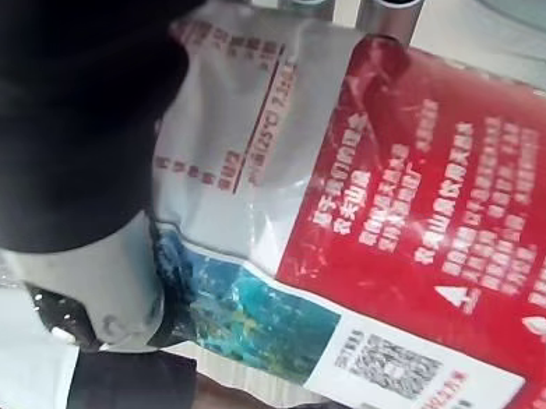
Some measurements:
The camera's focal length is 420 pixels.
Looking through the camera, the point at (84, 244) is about 6.5 centimetres away.
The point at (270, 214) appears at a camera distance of 7.5 centimetres.
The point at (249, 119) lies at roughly 7.3 centimetres from the camera.
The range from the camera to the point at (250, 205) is 7.5 centimetres.
